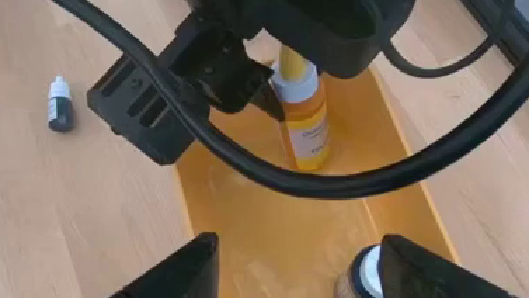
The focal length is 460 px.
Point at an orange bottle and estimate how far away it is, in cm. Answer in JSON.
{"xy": [298, 85], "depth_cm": 26.1}
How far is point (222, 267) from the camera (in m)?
0.32
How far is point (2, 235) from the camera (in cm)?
34.5
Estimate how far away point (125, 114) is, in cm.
19.2
